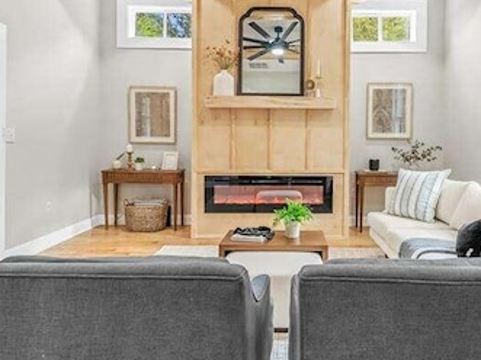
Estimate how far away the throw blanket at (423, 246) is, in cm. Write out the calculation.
Endpoints: (399, 248), (456, 248)
Actual span ≈ 38.6 cm
Span in pixels = 456 − 399 = 57 px
Focal length ≈ 450 px
Depth = focal length × actual span / span in pixels = 450 × 38.6 / 57 = 304.7 cm
